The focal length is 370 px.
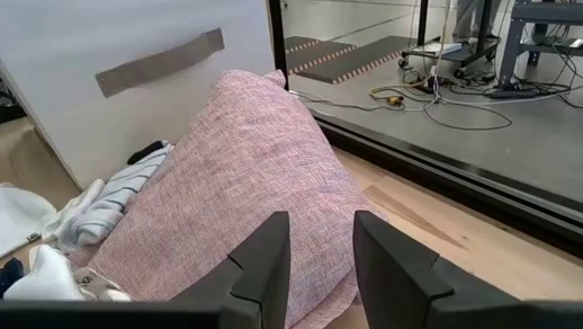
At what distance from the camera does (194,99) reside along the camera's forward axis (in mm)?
441

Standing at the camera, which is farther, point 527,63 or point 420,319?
point 527,63

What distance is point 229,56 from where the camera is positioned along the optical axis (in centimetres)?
45.4

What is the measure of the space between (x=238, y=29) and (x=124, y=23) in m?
0.140

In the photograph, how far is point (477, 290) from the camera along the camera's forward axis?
62 millimetres

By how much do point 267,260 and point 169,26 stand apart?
1.232ft

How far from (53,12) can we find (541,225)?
0.435 meters

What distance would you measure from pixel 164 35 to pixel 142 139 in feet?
0.383

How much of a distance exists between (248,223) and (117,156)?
10.15 inches

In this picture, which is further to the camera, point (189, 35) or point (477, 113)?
point (477, 113)

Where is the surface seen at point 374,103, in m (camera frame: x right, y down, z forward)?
(0.520, -0.388, 2.329)

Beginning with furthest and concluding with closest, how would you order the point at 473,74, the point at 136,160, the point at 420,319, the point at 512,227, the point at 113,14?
the point at 473,74, the point at 136,160, the point at 113,14, the point at 512,227, the point at 420,319

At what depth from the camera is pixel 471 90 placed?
2356mm

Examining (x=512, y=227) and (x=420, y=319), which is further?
(x=512, y=227)

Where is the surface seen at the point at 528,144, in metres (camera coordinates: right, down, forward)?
(1.154, -0.096, 1.802)

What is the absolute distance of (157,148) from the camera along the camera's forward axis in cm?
42.0

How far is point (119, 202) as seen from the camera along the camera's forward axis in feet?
1.047

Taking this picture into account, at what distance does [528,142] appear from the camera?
1811mm

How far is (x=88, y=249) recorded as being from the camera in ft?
0.981

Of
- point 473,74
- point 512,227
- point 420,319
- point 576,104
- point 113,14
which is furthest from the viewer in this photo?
point 473,74

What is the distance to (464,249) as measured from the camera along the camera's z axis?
10.71 inches

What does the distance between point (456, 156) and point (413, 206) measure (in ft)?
5.272

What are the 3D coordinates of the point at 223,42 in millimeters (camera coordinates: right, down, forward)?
(-83, -148, 441)
